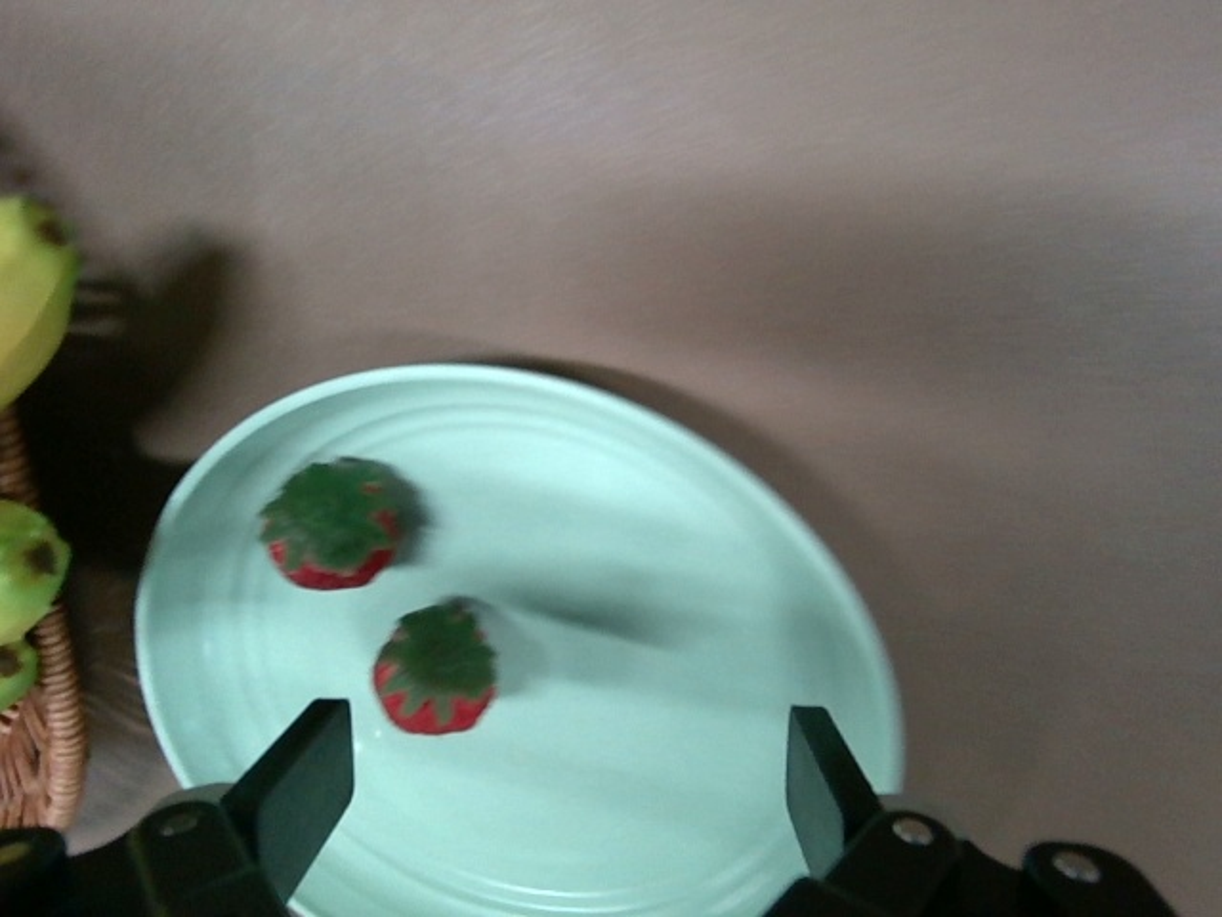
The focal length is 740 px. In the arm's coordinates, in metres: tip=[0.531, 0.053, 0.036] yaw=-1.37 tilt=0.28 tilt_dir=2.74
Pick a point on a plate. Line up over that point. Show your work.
Plate: pixel (631, 767)
Spot straight below the gripper: (602, 650)
Error right in the picture ≈ 0.007 m
Error up in the picture ≈ -0.038 m
Picture right, in the arm's axes = (cos(yaw), sin(yaw)) = (cos(-1.37), sin(-1.37)) = (0.199, -0.980)
Picture up, in the arm's axes = (-sin(yaw), cos(yaw)) = (0.980, 0.199)
Move = error right × picture right + error up × picture up = 0.007 × (0.199, -0.980) + (-0.038) × (0.980, 0.199) = (-0.036, -0.014) m
Goal = tip + move = (0.531, 0.053) + (-0.036, -0.014) = (0.495, 0.039) m
Distance to move = √((-0.036)² + (-0.014)²) = 0.039 m
Lined up before moving (within 0.02 m)? 0.039 ≥ 0.02, so no
